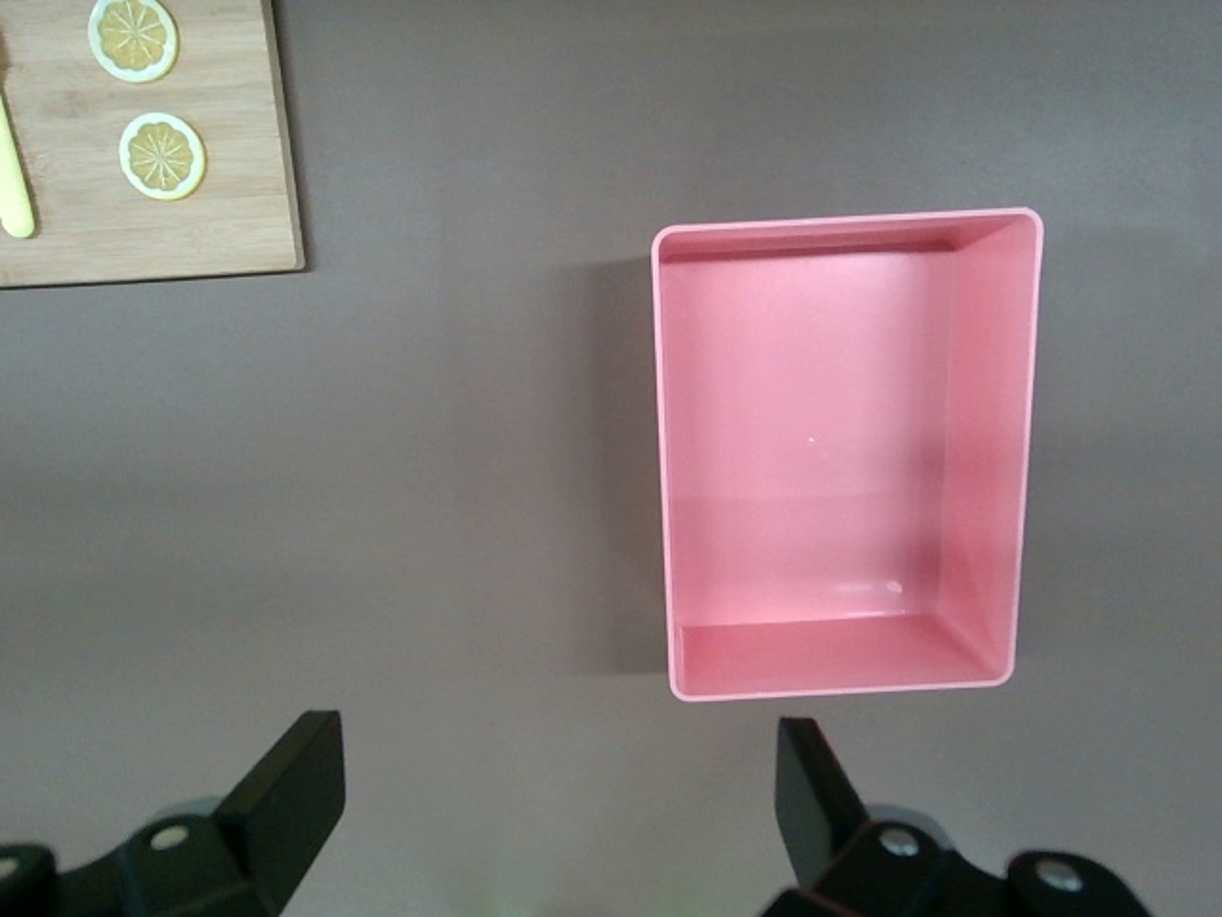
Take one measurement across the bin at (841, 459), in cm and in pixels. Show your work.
True size ≈ 25.6 cm
Edges: (661, 463), (1027, 448)
Size in pixels = √((1027 - 661)² + (463 - 448)²) = 366 px
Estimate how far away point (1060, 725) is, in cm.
62.9
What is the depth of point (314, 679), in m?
0.624
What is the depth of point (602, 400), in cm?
57.3
